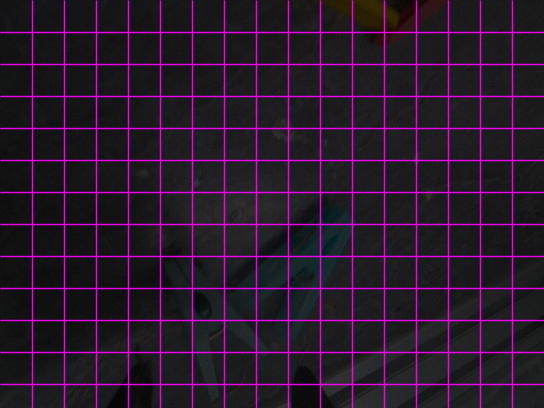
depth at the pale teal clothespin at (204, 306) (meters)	0.13
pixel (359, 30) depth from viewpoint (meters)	0.15
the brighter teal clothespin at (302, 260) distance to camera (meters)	0.14
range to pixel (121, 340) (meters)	0.12
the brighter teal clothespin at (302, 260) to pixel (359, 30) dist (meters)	0.09
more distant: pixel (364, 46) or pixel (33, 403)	pixel (364, 46)
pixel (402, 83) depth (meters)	0.16
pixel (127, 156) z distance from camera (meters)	0.11
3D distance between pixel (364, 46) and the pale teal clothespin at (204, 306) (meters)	0.11
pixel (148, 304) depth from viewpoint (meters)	0.13
